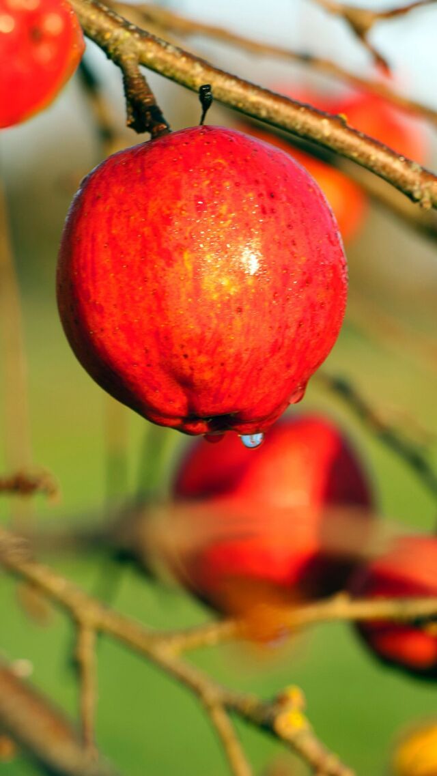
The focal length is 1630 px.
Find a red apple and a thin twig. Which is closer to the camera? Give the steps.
Red apple: at (202, 280), depth ≈ 35.6 cm
Thin twig: at (87, 683), depth ≈ 49.7 cm
Depths: 35.6 < 49.7
Closer to the camera: red apple
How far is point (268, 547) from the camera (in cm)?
62.5
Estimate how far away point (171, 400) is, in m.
0.375
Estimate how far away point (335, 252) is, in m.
0.370
